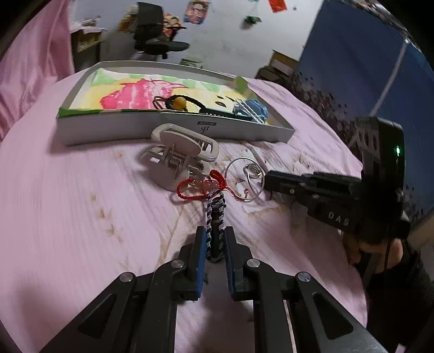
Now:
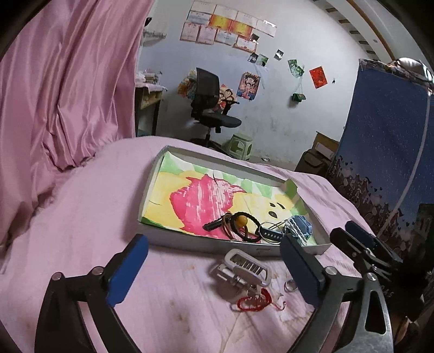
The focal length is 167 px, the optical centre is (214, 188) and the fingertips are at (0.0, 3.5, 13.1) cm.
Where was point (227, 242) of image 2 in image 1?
[157, 113]
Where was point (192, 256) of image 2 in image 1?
[121, 145]
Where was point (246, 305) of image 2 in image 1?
[190, 192]
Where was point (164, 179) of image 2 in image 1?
[96, 90]
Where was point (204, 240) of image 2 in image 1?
[129, 115]
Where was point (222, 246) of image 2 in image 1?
[152, 122]
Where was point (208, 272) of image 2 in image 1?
[140, 157]
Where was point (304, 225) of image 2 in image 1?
[257, 107]
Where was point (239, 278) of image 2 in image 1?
[173, 152]
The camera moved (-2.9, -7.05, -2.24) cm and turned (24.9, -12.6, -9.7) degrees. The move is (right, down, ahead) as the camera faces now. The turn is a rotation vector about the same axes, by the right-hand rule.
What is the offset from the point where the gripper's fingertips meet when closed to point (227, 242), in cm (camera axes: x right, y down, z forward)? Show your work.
Match in image 1: (157, 113)
Lens distortion: too large to triangulate
Depth by eye ≈ 19.0 cm
Right of the camera ≈ 1.6 cm
Down from the camera ≈ 6.3 cm
From the fingertips = (right, down, depth) - fingertips = (1.6, 6.3, 19.0) - (0.0, 3.5, 13.1) = (1.6, 2.8, 5.9) cm
Between the fingers? no
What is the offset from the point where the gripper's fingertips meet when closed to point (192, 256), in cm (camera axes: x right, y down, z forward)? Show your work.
Match in image 1: (121, 145)
Lens distortion: too large to triangulate
Depth by eye ≈ 19.2 cm
Right of the camera ≈ -2.7 cm
Down from the camera ≈ 8.3 cm
From the fingertips = (right, down, depth) - fingertips = (-2.7, 8.3, 19.2) - (0.0, 3.5, 13.1) = (-2.7, 4.8, 6.1) cm
Between the fingers? no
